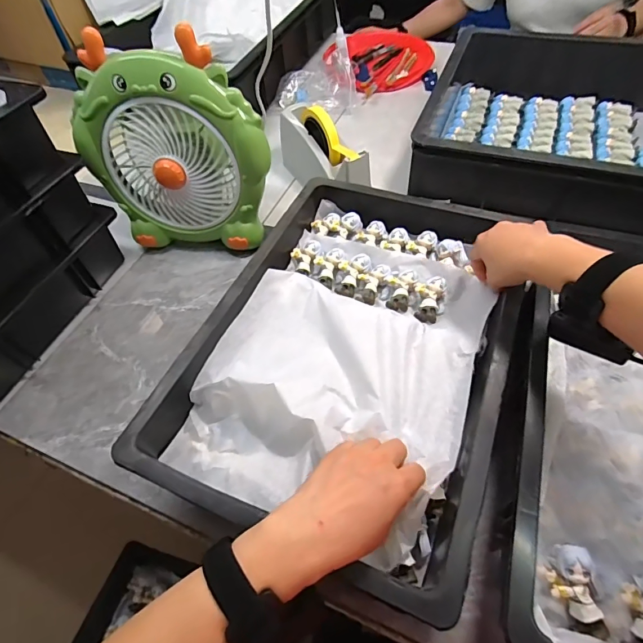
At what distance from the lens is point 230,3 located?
3.153 ft

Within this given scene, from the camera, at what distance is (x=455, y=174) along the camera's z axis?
0.606 m

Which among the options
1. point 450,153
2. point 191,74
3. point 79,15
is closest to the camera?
point 191,74

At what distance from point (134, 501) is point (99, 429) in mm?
99

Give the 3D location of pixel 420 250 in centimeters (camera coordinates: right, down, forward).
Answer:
(13.4, -9.5, 54.7)

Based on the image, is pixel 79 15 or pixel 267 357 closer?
pixel 267 357

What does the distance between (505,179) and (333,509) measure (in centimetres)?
51.0

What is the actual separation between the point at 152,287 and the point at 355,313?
1.039ft

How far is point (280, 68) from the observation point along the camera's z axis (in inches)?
33.96

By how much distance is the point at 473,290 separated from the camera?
52.0 cm

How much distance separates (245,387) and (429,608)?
0.783 ft

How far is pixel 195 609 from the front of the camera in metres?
0.238

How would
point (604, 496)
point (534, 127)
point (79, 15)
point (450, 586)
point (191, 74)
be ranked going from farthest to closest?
point (79, 15), point (534, 127), point (191, 74), point (604, 496), point (450, 586)

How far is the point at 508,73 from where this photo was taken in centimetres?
81.2

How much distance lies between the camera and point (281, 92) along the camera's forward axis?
2.781ft

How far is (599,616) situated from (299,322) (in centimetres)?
37.0

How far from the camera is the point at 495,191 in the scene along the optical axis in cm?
59.7

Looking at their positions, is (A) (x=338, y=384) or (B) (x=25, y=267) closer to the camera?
(A) (x=338, y=384)

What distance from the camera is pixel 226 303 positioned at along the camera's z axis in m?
0.448

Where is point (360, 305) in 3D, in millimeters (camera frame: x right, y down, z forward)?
(47, -19, 482)

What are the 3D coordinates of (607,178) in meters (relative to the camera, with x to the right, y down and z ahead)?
(0.362, -0.180, 0.512)

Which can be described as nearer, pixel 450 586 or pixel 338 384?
pixel 450 586

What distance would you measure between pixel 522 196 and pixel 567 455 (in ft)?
1.190
